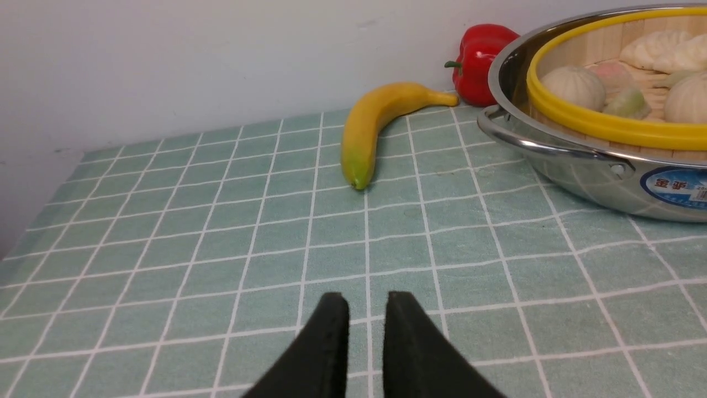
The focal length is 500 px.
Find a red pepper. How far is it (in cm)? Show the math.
Position in the image: (487, 37)
Edges: (464, 100), (491, 24)
Size in pixels = √((491 − 464)² + (100 − 24)²) = 81 px
Physical size ≈ 7.7 cm
Distance from the camera = focal length × physical size / size in pixels = 500 × 7.7 / 81 = 47.5 cm
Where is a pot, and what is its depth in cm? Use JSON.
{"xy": [649, 187], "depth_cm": 30.9}
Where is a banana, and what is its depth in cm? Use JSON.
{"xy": [394, 100], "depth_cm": 50.1}
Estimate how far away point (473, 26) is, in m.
0.509
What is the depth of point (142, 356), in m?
0.319
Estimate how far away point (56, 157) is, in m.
0.571
